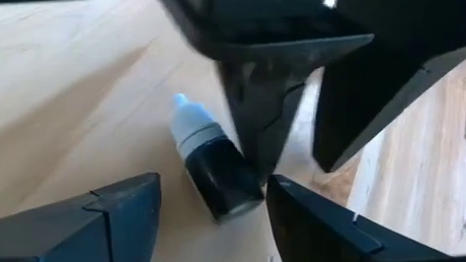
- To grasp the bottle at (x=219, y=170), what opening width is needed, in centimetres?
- 1.7 centimetres
